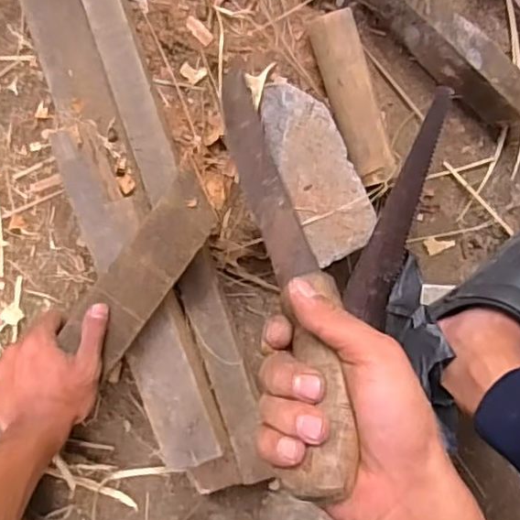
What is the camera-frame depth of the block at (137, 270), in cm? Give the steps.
Edge pixels: (195, 173), (66, 352)
Physical size across the view ≈ 19.9 cm
Size in pixels = √((195 - 66)² + (352 - 173)²) = 221 px
Focal length ≈ 610 px
Distance = focal length × physical size / size in pixels = 610 × 19.9 / 221 = 54.9 cm
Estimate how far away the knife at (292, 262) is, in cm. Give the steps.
Edge pixels: (237, 67), (306, 499)
Physical size across the view ≈ 29.1 cm
Size in pixels = √((306 - 237)² + (499 - 67)²) = 437 px
Distance = focal length × physical size / size in pixels = 610 × 29.1 / 437 = 40.6 cm
